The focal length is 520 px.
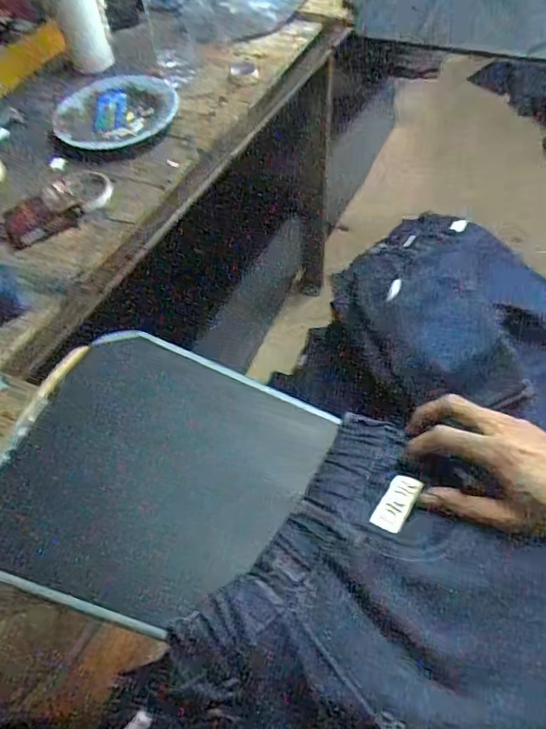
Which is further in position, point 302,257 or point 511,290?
point 302,257

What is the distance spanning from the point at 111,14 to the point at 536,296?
2.991 ft

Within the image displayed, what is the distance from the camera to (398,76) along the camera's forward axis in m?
1.471

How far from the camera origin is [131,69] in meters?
0.954

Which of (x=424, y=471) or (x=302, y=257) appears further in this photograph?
(x=302, y=257)

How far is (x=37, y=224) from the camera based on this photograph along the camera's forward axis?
2.273ft

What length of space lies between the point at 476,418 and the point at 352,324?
644mm

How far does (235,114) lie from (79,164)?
0.939 feet

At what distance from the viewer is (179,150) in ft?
2.661

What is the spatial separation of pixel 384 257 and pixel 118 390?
26.17 inches

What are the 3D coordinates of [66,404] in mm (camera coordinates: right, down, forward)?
(-200, 39, 507)

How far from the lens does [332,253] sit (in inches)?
86.58

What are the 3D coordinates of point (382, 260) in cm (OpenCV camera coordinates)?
(21.1, -20.1, 101.3)

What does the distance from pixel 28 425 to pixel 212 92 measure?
68.0 cm

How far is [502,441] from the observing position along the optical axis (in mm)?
394

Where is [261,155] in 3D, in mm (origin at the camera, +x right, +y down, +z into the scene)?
(-28, -495, 1240)

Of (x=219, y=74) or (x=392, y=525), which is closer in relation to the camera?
(x=392, y=525)

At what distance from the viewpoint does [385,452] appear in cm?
44.9

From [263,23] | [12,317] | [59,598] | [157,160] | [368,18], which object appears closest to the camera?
[59,598]

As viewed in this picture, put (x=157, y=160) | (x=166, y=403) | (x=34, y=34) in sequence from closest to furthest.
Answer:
(x=166, y=403) < (x=157, y=160) < (x=34, y=34)

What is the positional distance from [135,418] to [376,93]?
1.416 metres

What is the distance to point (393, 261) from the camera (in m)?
0.991

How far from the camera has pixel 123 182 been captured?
2.563 feet
